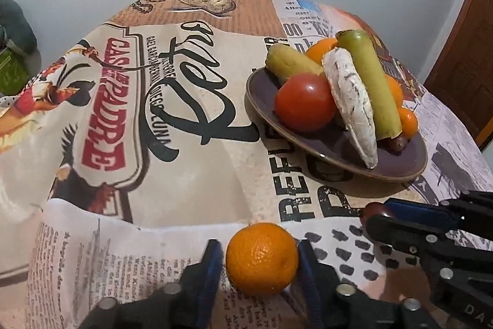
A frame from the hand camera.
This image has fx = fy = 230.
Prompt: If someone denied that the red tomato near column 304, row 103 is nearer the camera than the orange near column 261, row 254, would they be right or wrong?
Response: right

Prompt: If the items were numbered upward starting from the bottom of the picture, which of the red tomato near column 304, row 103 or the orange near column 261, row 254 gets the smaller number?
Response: the orange

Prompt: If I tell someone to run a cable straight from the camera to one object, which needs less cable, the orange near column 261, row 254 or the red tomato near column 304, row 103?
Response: the orange

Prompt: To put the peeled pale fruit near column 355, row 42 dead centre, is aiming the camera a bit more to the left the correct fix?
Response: no

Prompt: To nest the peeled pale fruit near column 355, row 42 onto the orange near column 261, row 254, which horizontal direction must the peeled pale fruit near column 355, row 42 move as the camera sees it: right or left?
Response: left

